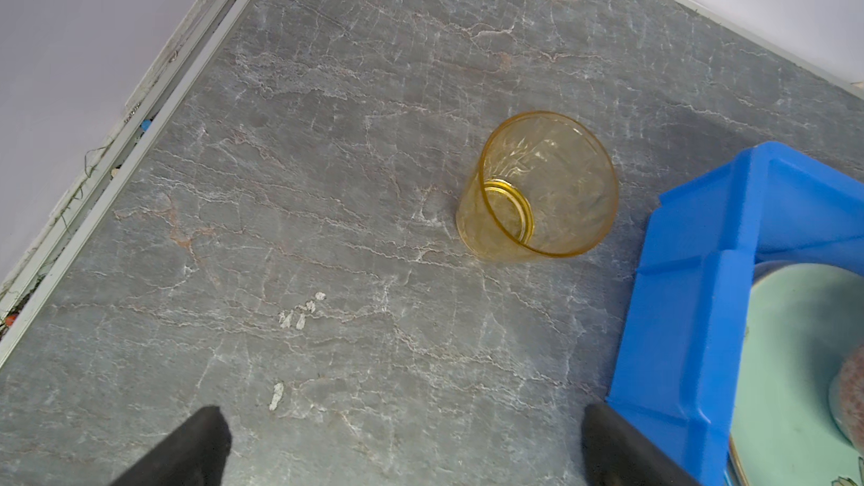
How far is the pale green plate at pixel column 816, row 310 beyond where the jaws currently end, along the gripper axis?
approx. 0.145 m
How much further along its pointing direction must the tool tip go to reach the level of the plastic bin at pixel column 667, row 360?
approx. 0.101 m
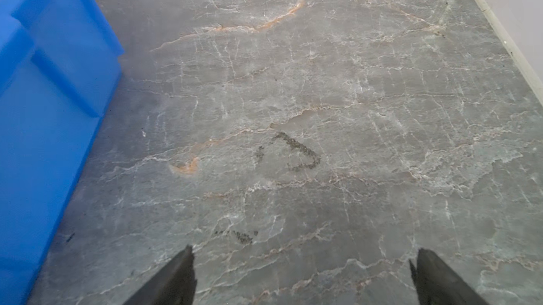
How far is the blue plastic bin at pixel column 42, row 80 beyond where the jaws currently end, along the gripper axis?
approx. 0.082 m
